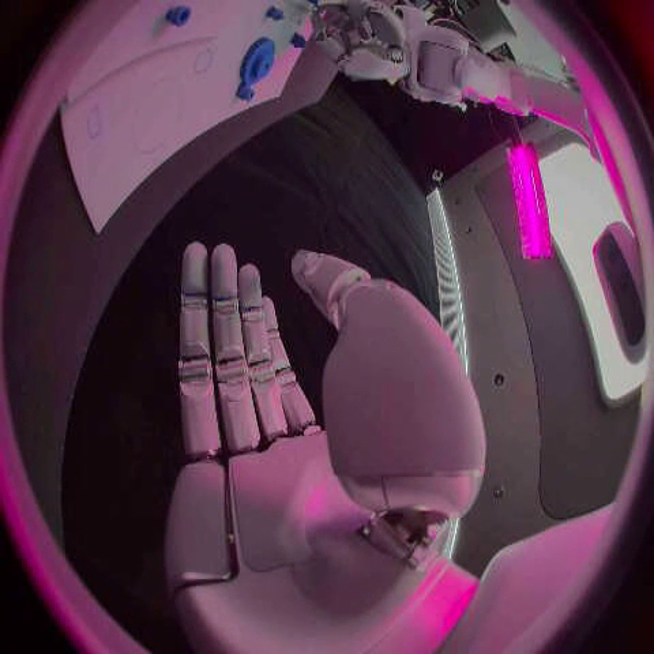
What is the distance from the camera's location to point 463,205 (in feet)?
5.210

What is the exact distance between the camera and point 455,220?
1.648 m

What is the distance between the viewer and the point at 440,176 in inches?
77.14

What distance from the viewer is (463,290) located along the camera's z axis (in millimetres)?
1334

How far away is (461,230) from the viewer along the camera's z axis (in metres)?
1.543

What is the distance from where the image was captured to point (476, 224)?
1.387 m

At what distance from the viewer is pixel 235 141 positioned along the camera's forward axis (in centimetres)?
25.6

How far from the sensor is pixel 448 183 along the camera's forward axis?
190.5 centimetres
